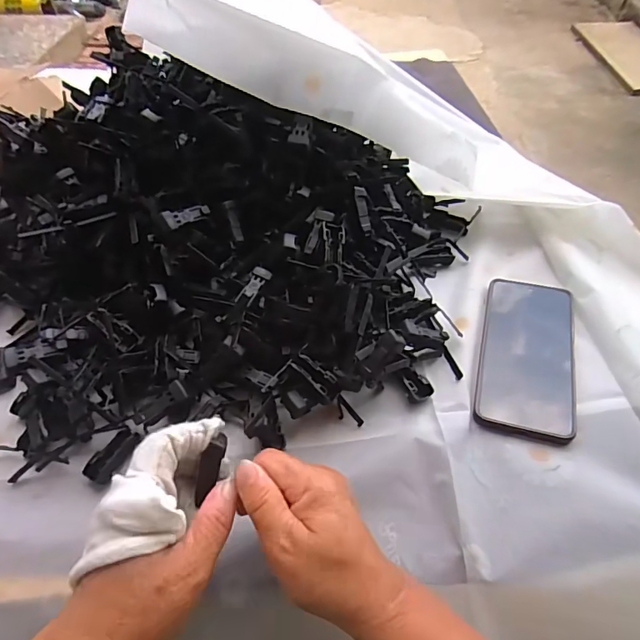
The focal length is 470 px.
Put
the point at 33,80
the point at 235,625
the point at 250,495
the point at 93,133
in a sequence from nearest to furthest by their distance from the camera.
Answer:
the point at 250,495
the point at 235,625
the point at 93,133
the point at 33,80

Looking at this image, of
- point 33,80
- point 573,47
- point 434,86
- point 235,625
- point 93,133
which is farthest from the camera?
point 573,47

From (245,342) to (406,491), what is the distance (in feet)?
0.569

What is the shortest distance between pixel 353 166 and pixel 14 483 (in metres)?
0.411

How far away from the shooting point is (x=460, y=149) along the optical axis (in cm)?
47.8

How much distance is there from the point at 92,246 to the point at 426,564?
0.401 meters

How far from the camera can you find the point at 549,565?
0.316 metres

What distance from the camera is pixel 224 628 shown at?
1.015 ft

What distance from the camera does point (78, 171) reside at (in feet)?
1.627

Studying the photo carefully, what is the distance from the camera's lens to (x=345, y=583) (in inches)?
9.98

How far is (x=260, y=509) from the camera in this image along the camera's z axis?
10.73 inches

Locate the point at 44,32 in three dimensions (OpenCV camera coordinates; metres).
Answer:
(-0.691, -0.722, 1.175)

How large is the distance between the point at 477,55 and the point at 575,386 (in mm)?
2067

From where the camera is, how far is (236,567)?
0.325m

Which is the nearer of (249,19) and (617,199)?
(249,19)

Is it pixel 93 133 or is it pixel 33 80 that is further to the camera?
pixel 33 80

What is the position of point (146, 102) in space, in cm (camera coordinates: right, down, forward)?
(-18.6, -23.3, 50.1)

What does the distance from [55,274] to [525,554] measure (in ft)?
1.517

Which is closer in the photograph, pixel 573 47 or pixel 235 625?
pixel 235 625

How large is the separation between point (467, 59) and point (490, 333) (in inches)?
77.52

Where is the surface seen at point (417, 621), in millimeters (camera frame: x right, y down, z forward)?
(53, 165, 256)

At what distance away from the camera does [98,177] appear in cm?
48.9

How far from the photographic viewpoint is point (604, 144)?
5.574 feet
